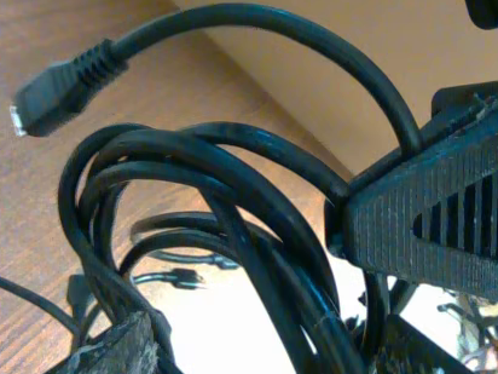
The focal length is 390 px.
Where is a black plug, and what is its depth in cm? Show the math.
Location: (52, 98)
Edges: (49, 66), (80, 110)
Apparent size = sqrt((80 - 49)^2 + (110 - 66)^2) = 54 px
Real size ≈ 1.4 cm
Depth = focal length * real size / apparent size = 390 * 1.4 / 54 = 10.1 cm
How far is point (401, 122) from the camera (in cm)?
9.0
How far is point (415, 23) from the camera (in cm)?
68.9
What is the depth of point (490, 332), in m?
2.557
